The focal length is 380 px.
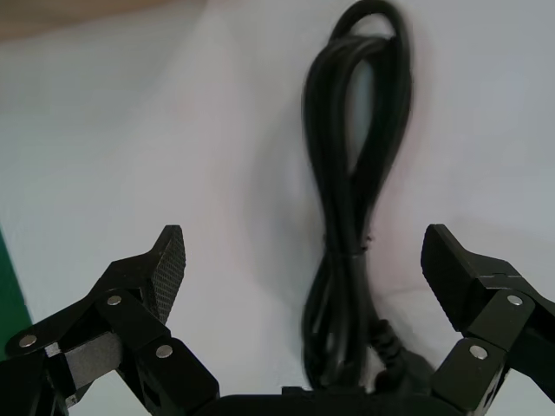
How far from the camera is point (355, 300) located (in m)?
0.195

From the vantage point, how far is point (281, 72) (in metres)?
0.198

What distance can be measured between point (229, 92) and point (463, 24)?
11.9 cm

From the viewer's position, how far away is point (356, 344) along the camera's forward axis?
0.201 metres

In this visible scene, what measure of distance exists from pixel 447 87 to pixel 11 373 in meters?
0.192

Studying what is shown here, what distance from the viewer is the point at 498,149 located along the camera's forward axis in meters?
0.177

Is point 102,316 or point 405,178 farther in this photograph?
point 405,178

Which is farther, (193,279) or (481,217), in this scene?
(193,279)

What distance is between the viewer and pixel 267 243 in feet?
0.758

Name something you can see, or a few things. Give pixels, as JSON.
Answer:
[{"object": "thick cable", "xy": [355, 173]}]

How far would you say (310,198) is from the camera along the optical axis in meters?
0.214

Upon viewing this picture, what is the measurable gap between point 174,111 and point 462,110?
0.157 m

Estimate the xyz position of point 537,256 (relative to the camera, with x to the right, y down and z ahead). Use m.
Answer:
(0.129, 0.024, 0.184)

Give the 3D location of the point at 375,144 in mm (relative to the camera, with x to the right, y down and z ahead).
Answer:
(46, -30, 179)

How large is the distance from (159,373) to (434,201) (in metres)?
0.161

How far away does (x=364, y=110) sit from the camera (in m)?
0.185

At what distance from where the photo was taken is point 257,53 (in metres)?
0.199

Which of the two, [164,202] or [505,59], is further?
[164,202]
